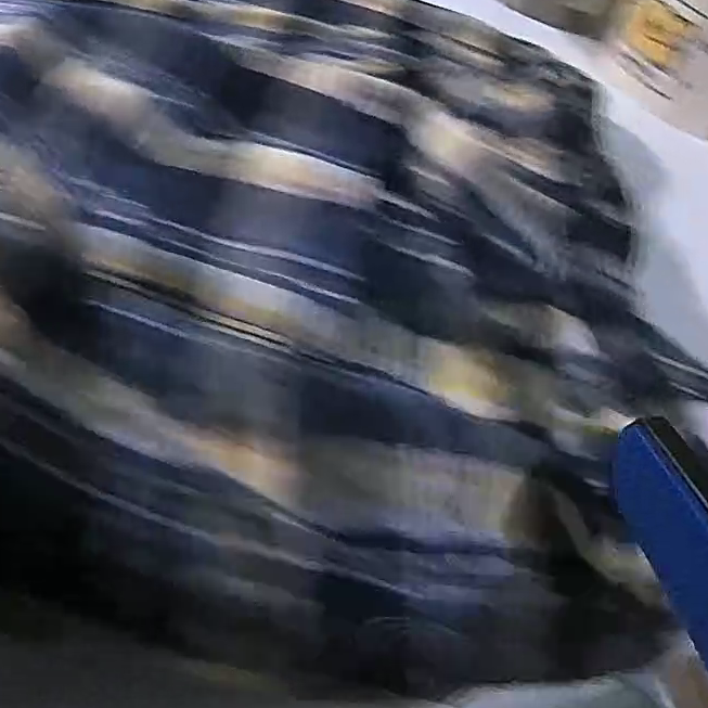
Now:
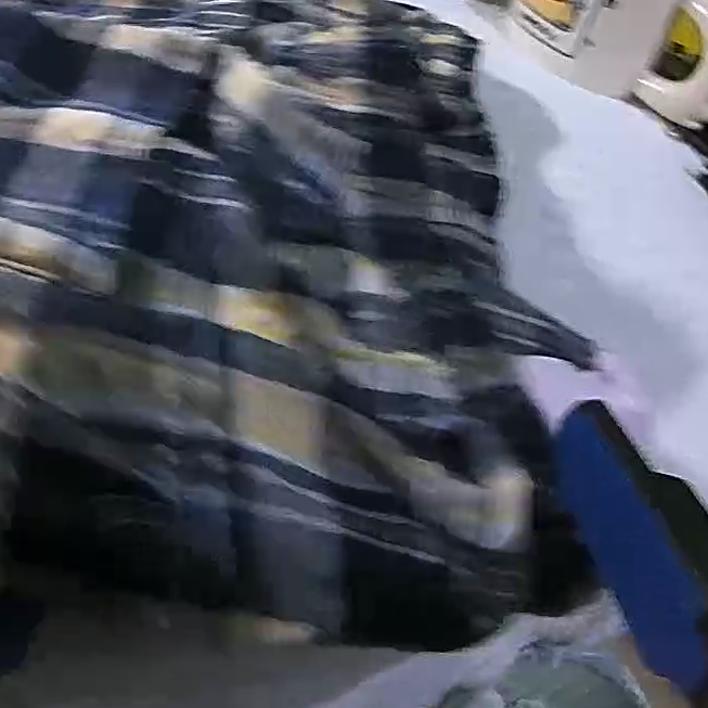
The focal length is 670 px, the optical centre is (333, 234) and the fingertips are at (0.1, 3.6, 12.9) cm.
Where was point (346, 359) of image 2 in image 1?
[559, 426]
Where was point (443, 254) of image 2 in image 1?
[617, 309]
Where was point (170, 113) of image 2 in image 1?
[369, 159]
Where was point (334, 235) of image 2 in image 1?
[545, 297]
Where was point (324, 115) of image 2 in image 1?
[531, 180]
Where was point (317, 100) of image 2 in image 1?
[515, 161]
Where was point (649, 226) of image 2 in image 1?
out of view
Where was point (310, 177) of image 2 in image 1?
[529, 242]
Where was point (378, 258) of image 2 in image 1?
[579, 316]
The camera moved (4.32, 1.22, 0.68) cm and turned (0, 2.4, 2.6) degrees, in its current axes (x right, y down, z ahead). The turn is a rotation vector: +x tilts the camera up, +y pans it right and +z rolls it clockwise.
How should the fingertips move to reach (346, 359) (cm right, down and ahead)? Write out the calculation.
Same point in image 1: (559, 426)
Lens distortion: too large to triangulate
Depth ≈ 12.0 cm
Right of the camera = (x - centre x) * depth / focal length = (346 - 333) * 12.0 / 670 = 0.2 cm
Down from the camera = (y - centre y) * depth / focal length = (359 - 234) * 12.0 / 670 = 2.2 cm
From the fingertips = (right, down, depth) - fingertips = (0.2, 2.2, 12.0) - (0.1, 3.6, 12.9) = (0.1, -1.4, -0.9) cm
Between the fingers? maybe
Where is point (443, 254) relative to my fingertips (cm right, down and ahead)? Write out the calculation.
Same point in image 1: (617, 309)
Lens distortion: too large to triangulate
Depth ≈ 14.8 cm
Right of the camera = (x - centre x) * depth / focal length = (443 - 333) * 14.8 / 670 = 2.4 cm
Down from the camera = (y - centre y) * depth / focal length = (254 - 234) * 14.8 / 670 = 0.4 cm
From the fingertips = (right, down, depth) - fingertips = (2.4, 0.4, 14.8) - (0.1, 3.6, 12.9) = (2.3, -3.2, 1.9) cm
Between the fingers? no
